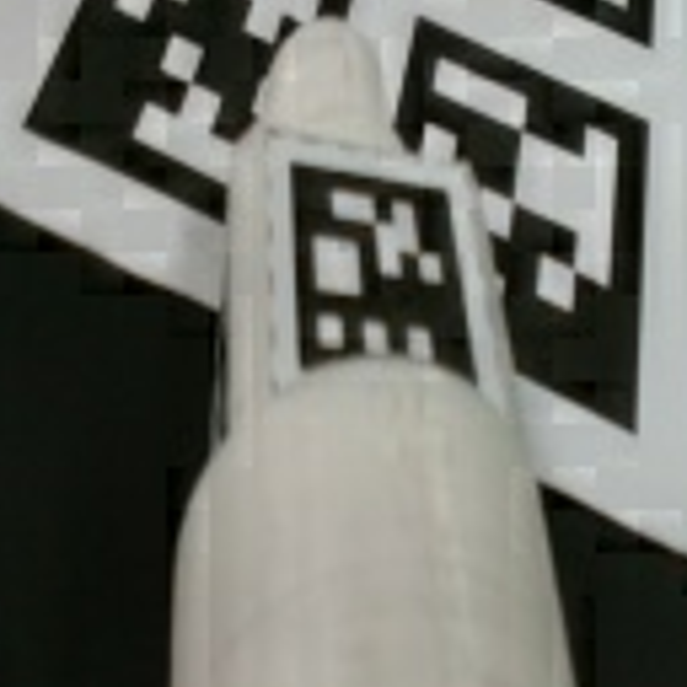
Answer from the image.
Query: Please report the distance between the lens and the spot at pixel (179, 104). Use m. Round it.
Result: 0.15
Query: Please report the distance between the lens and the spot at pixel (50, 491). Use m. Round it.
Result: 0.12
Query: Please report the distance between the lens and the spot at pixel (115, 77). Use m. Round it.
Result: 0.16
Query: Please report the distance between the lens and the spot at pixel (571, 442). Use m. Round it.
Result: 0.14
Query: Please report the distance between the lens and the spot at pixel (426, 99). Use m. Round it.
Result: 0.16
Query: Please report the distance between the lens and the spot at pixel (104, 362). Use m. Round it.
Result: 0.13
